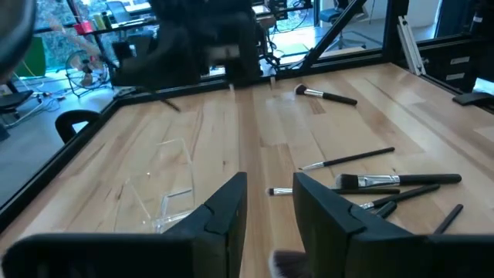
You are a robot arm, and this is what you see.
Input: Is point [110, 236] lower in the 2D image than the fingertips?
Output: yes
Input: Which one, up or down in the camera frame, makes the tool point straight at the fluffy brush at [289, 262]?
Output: down
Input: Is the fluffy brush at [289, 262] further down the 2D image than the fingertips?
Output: yes
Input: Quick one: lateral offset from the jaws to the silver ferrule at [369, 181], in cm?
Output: right: 13.2
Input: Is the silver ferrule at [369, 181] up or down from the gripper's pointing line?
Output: down
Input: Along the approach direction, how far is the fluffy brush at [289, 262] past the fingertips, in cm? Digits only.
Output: 8.5
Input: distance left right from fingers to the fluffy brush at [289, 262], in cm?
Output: right: 2.8
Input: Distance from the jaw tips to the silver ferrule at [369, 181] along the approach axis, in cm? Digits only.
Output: 16.5
